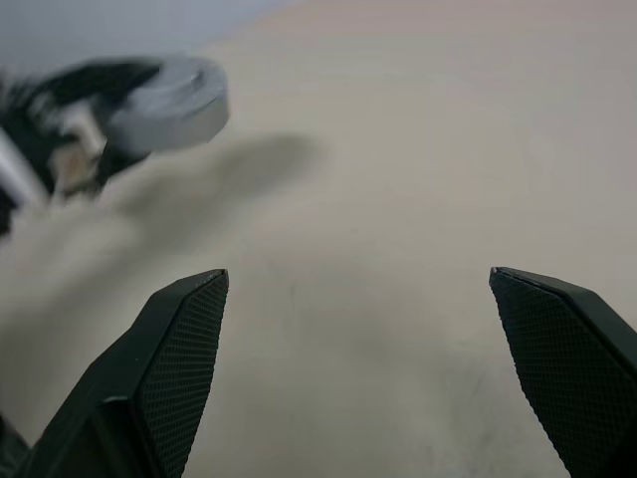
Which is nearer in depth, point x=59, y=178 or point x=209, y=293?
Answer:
point x=209, y=293
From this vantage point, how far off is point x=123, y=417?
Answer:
approx. 5.7 centimetres
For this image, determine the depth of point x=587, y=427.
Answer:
approx. 6.7 centimetres
